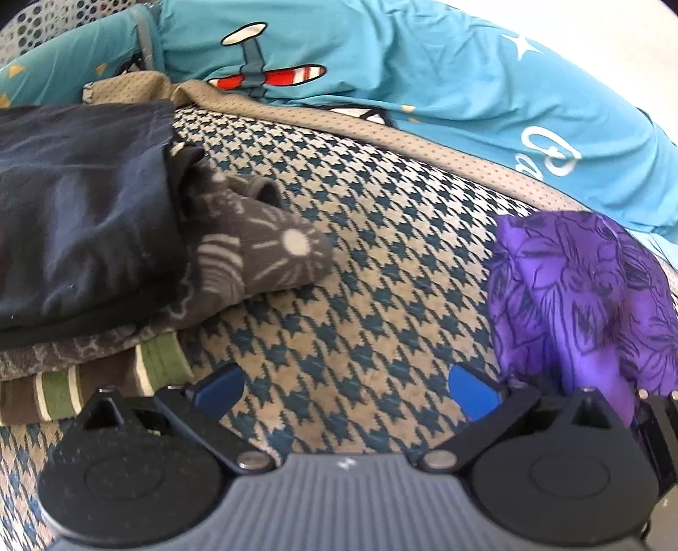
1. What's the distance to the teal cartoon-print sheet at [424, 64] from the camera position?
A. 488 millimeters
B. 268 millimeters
B
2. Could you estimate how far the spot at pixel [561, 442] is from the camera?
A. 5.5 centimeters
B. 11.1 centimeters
A
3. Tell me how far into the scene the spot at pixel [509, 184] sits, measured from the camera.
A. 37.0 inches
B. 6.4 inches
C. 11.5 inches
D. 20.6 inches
C
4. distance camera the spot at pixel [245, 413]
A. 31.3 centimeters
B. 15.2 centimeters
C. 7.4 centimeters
B
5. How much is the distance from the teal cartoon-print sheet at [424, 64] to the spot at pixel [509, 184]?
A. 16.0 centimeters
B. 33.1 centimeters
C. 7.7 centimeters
A
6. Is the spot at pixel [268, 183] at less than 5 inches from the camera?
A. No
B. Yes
A
